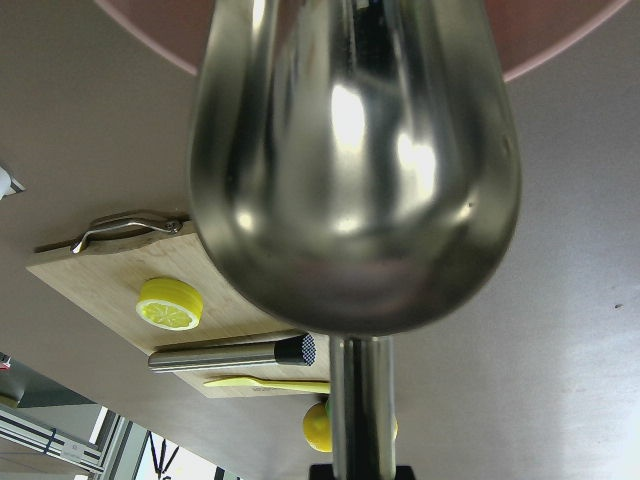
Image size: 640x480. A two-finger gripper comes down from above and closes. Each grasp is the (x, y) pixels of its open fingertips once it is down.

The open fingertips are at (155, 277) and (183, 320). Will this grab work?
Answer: Yes

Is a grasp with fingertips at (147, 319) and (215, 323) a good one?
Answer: No

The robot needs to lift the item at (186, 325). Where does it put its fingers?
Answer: [[130, 288], [213, 312]]

